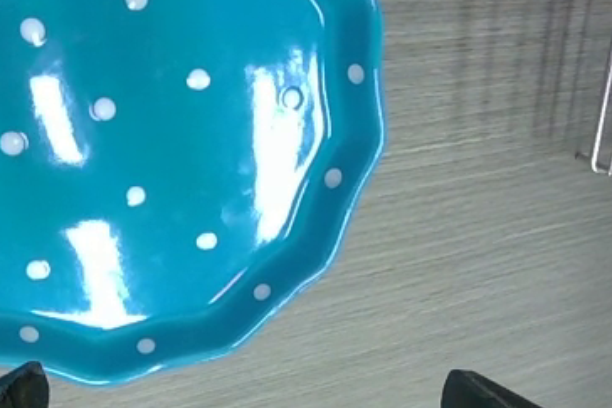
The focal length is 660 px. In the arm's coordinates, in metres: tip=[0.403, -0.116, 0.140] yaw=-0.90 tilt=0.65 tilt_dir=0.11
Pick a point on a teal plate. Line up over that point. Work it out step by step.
Teal plate: pixel (83, 116)
Going straight down, the gripper lands at: (140, 252)
Offset right in the picture ~ -0.017 m
Offset up in the picture ~ 0.051 m
Picture right, in the arm's axes = (cos(yaw), sin(yaw)) = (cos(-0.90), sin(-0.90)) = (0.622, -0.783)
Picture up, in the arm's axes = (-sin(yaw), cos(yaw)) = (0.783, 0.622)
Move = offset right * picture right + offset up * picture up = -0.017 * (0.622, -0.783) + 0.051 * (0.783, 0.622) = (0.029, 0.045) m
Target = tip + move = (0.403, -0.116) + (0.029, 0.045) = (0.432, -0.071) m
Distance to move = sqrt(0.029**2 + 0.045**2) = 0.054 m
Lined up before the move (within 0.02 m)? 0.054 >= 0.02, so no
